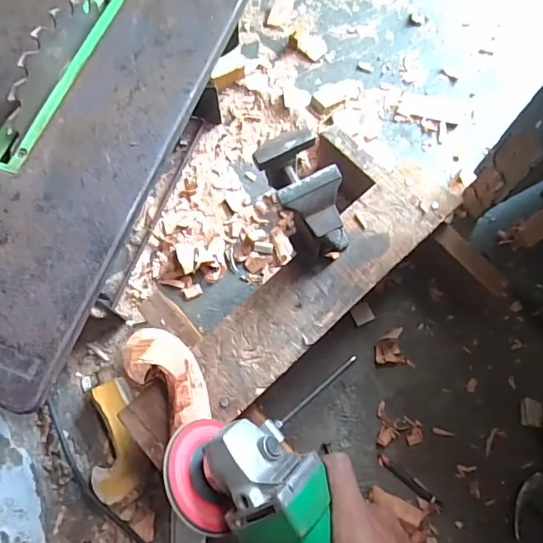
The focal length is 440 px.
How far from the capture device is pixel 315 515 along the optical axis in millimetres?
305

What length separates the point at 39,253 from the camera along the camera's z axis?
32.4 centimetres

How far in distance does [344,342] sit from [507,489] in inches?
9.21

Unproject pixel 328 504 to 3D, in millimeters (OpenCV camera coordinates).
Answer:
(42, 169, 320)

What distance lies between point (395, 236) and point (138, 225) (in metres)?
0.330

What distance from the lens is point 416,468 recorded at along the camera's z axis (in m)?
0.495

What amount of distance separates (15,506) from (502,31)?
2.948 ft

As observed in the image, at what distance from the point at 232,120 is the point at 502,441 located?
1.746 ft

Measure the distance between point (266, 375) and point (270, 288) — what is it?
3.40 inches

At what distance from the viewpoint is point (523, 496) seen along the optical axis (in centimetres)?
47.4

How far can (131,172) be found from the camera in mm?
346

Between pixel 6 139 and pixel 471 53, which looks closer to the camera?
pixel 6 139

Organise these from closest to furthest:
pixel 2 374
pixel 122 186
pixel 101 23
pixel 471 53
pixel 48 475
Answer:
pixel 2 374 → pixel 122 186 → pixel 101 23 → pixel 48 475 → pixel 471 53

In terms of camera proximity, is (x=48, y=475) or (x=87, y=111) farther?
(x=48, y=475)

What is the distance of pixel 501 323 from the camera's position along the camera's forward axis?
1.780 ft

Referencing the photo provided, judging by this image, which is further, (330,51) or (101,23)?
(330,51)

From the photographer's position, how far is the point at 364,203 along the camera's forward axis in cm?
47.3

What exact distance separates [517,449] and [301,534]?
0.323 metres

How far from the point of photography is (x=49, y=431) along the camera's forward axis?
513 mm

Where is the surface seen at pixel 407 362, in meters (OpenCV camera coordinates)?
(0.164, 0.109, 0.532)

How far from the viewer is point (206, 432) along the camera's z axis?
37.7cm

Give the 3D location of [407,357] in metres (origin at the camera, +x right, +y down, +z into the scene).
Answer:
(0.164, 0.105, 0.534)

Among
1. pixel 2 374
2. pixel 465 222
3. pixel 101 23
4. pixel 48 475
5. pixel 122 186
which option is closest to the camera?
pixel 2 374
